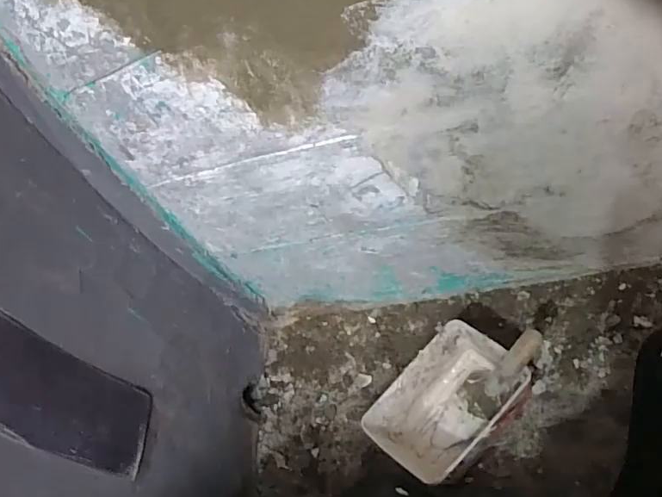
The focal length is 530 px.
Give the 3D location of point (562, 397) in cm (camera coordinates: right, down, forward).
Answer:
(37.8, 25.9, 81.4)

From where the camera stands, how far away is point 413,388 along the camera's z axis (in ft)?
2.835

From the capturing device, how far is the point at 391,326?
1.031 metres

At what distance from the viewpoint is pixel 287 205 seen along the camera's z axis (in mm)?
804

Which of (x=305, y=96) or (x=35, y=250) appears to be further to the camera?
(x=35, y=250)

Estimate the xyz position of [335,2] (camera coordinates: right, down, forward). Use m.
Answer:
(-0.006, -0.243, 0.493)

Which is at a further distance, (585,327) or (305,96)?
(585,327)

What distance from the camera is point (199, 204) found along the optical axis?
838 millimetres

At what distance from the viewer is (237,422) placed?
1010 millimetres

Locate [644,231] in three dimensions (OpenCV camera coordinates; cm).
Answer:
(49.8, -2.3, 74.4)

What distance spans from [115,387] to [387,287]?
0.529 meters

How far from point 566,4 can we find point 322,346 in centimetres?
81.4

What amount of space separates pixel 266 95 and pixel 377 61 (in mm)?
146

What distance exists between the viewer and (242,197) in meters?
0.806

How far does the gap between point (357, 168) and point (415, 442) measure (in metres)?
0.497

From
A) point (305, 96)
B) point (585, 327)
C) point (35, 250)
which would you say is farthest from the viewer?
point (585, 327)

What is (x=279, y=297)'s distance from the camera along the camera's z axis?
1075 millimetres

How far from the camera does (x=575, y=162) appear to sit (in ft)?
2.096

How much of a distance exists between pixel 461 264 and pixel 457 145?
0.306m

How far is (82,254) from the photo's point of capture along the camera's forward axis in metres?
0.750

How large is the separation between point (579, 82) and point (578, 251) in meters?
0.386

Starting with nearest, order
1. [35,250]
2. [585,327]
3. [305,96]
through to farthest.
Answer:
[305,96], [35,250], [585,327]
